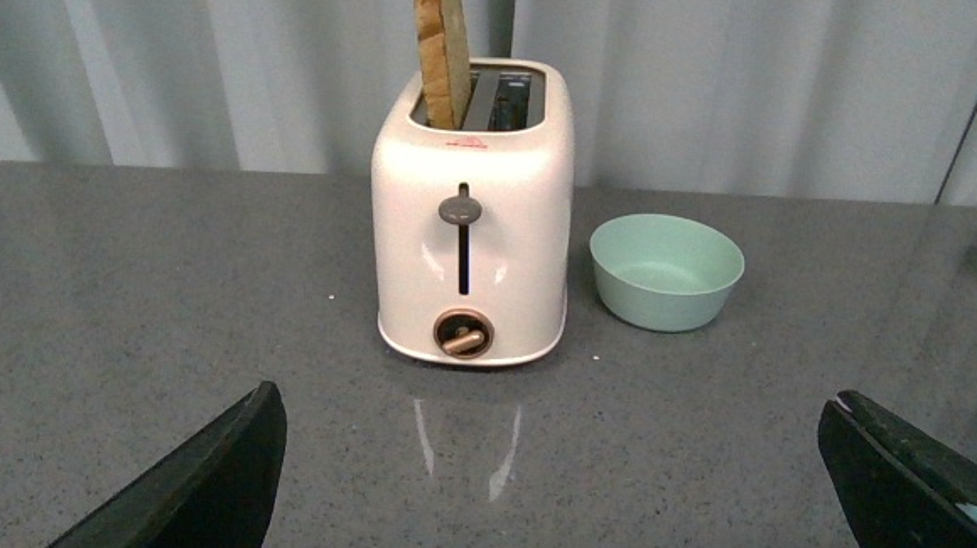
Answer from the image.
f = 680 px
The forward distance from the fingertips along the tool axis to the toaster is 274 mm.
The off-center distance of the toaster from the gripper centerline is 17 mm to the left.
